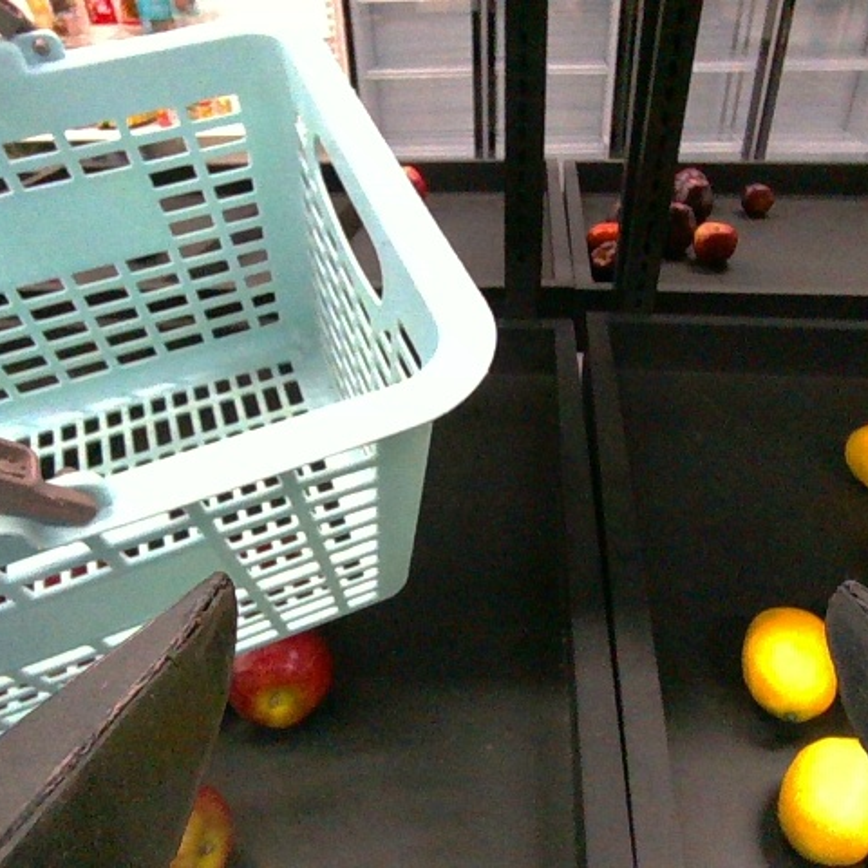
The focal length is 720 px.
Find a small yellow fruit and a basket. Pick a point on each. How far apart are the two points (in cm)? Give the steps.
Small yellow fruit: at (787, 668), depth ≈ 50.2 cm
Basket: at (140, 302), depth ≈ 42.5 cm
Gap in the image plane ≈ 48.3 cm
Depth gap = 50.2 - 42.5 = 7.7 cm
Total distance = sqrt(gap in the image plane^2 + depth gap^2) = sqrt(48.3^2 + 7.7^2) = 48.9 cm
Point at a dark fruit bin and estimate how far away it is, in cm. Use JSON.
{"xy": [462, 742], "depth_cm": 51.0}
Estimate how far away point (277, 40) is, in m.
0.36
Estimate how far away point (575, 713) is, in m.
0.48
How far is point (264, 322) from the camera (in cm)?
47.4
